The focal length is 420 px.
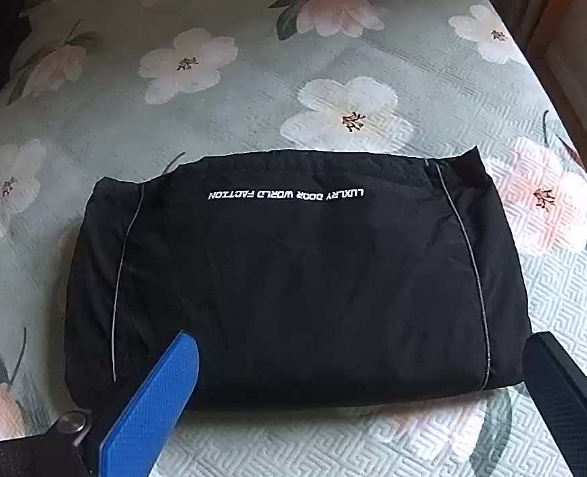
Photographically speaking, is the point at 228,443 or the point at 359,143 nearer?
the point at 228,443

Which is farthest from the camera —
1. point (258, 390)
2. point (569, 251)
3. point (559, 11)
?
point (559, 11)

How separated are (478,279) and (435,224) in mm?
82

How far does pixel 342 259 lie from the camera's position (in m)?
0.44

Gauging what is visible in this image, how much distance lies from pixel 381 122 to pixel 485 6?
0.46m

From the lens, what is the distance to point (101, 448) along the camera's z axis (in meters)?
0.08

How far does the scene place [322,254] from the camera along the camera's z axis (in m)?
0.44

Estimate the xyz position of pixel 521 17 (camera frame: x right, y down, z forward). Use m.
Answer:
(0.834, -0.843, 1.230)

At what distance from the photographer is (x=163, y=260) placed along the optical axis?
1.460ft

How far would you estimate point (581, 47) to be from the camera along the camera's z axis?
109.2 centimetres

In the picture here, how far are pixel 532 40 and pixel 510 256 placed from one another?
1298mm

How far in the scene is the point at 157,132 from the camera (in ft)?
2.11

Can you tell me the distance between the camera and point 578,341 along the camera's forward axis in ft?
1.49

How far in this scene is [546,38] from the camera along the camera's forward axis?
48.93 inches

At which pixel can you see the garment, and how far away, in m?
(299, 276), 0.431 m

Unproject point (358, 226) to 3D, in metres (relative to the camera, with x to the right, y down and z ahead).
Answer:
(0.071, -0.013, 0.455)

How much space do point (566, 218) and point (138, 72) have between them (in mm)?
788

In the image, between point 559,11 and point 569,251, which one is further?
point 559,11
